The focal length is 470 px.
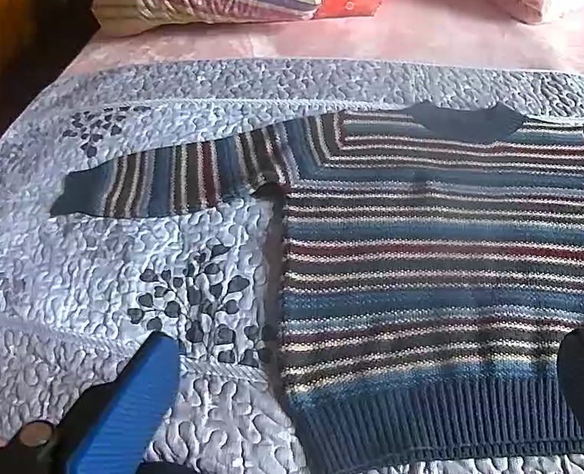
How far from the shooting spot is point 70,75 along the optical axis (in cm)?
101.6

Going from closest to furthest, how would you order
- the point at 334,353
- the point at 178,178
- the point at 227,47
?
the point at 334,353 → the point at 178,178 → the point at 227,47

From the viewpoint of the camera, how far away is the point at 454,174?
66.8cm

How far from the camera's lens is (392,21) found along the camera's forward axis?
39.29 inches

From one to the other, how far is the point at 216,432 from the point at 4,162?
0.72 m

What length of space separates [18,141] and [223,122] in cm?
48.3

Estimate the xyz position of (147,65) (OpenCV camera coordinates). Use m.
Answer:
(-0.327, -0.365, 0.956)

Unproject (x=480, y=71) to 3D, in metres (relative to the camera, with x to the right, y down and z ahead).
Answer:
(0.369, -0.329, 0.845)

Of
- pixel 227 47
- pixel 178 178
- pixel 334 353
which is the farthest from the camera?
pixel 227 47

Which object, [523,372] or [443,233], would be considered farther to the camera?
[443,233]

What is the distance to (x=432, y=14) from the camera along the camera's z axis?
39.96 inches

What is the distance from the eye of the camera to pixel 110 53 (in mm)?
1042

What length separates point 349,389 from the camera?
0.49m

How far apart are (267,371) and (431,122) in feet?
1.60

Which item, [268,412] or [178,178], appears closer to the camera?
[268,412]

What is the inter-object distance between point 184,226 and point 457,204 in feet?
1.27

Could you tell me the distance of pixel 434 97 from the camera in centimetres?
79.6

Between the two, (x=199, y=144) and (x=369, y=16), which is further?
(x=369, y=16)

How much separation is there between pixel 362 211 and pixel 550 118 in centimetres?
41.2

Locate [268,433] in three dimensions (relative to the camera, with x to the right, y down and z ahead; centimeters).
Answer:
(-3.0, 20.7, 46.8)

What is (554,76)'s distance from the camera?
0.82 meters

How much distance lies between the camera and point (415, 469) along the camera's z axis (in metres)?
0.43

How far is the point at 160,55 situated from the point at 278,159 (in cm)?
48.8
